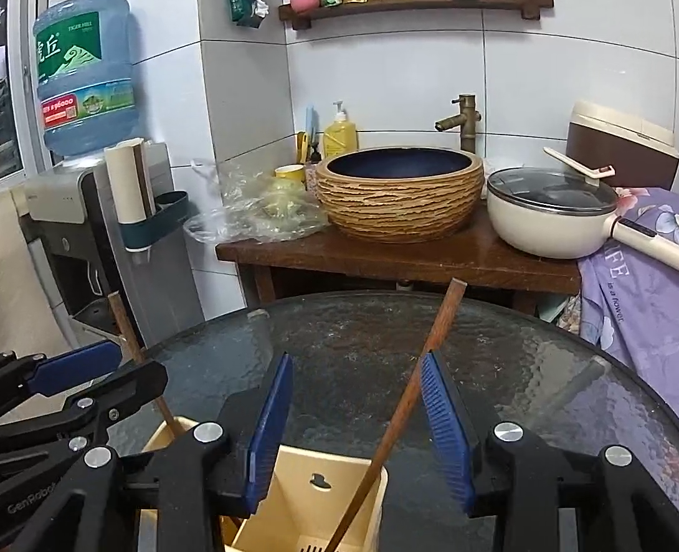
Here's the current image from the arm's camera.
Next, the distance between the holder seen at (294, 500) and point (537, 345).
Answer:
about 39.7 cm
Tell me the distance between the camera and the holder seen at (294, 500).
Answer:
about 22.4 cm
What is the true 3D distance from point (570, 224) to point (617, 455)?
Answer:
about 64.1 cm
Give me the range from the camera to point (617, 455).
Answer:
about 6.1 cm
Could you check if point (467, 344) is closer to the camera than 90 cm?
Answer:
yes
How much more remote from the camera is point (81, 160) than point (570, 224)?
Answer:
about 14.5 cm
